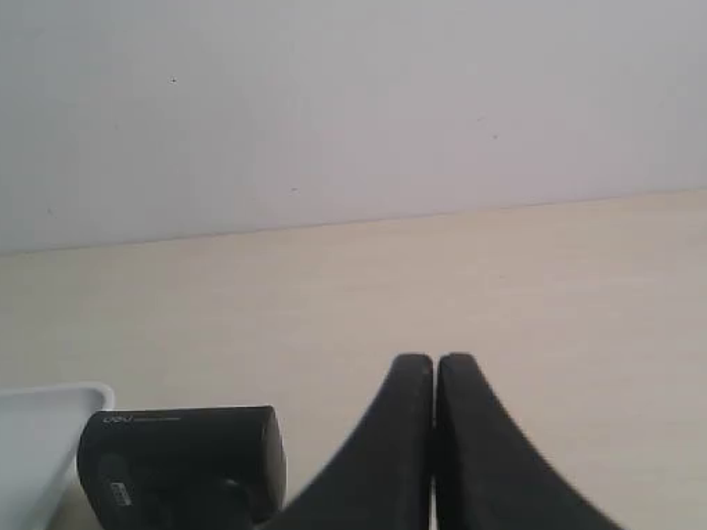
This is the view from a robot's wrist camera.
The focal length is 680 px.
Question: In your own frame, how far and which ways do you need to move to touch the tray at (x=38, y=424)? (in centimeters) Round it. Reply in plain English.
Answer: 26 centimeters to the left, 22 centimeters down and 28 centimeters forward in the gripper frame.

